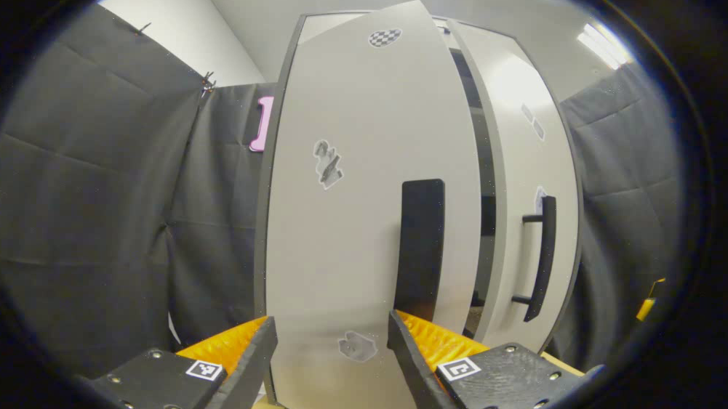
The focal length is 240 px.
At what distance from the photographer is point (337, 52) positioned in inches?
11.15

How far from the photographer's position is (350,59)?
10.31 inches

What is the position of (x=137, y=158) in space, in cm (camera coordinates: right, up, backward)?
(-91.1, 22.0, -59.0)

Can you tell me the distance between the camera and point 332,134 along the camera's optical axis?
0.261m

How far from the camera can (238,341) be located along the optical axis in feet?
0.313

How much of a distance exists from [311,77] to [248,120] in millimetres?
886

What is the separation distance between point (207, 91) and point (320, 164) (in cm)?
128.8

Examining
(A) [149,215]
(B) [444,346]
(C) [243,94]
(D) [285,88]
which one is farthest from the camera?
(C) [243,94]

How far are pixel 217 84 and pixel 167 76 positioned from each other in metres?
0.380

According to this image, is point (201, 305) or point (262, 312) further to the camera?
point (201, 305)

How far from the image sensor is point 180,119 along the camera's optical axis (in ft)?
2.699

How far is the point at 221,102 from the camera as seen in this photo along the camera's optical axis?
974 millimetres

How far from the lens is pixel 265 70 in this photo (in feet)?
7.356

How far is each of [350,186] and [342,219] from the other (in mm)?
39

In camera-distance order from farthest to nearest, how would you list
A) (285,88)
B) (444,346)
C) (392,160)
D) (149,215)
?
1. (149,215)
2. (285,88)
3. (392,160)
4. (444,346)

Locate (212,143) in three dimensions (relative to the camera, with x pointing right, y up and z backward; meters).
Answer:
(-0.725, 0.343, -0.922)

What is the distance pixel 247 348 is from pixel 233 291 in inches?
36.86

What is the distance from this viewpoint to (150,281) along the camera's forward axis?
0.608 meters

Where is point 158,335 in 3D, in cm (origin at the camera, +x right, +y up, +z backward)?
(-85.6, -67.6, -55.1)

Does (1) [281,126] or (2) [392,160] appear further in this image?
(1) [281,126]

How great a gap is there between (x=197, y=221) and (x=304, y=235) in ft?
2.838

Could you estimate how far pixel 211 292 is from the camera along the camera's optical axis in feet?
2.566

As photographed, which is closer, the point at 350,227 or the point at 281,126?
the point at 350,227
